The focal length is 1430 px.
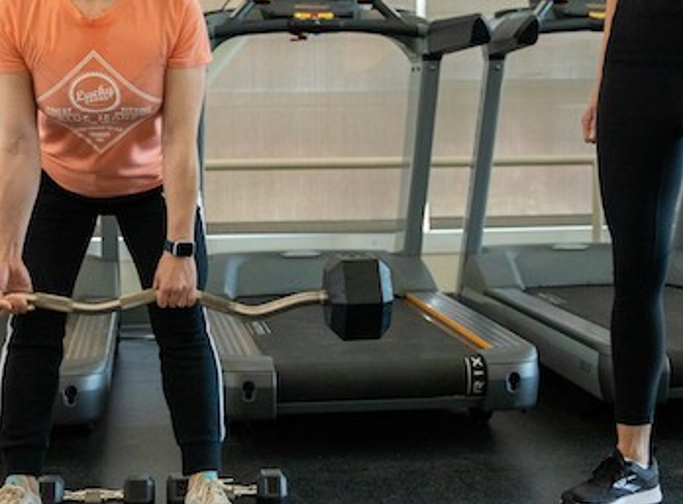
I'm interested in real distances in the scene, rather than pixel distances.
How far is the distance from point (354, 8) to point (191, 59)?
6.43 ft

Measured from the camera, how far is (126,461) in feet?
11.4

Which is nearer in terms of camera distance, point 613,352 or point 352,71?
point 613,352

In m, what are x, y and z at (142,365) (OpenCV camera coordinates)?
(-0.64, 0.37, 4.74)

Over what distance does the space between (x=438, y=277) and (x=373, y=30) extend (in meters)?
1.76

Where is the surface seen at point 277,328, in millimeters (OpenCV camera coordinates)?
(-179, 215, 4108)

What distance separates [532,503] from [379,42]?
318 centimetres

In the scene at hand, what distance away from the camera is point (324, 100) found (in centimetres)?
587

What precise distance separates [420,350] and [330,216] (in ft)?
7.66

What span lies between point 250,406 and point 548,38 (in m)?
2.90

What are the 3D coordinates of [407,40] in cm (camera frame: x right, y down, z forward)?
(21, -68, 456)

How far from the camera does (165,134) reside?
257 centimetres

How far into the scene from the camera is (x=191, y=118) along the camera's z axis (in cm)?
256

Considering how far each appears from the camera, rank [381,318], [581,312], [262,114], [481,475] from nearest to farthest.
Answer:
[381,318] < [481,475] < [581,312] < [262,114]

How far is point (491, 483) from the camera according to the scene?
10.5 feet

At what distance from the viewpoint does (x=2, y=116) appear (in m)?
2.53

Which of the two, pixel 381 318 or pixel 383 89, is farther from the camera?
pixel 383 89

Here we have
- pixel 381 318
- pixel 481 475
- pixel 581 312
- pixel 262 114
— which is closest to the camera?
pixel 381 318

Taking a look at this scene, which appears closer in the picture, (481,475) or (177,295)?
(177,295)

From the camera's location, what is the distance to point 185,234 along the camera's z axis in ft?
8.31

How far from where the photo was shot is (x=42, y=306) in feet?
7.96

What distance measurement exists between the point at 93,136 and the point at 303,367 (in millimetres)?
1139

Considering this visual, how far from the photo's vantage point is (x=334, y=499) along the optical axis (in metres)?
3.09
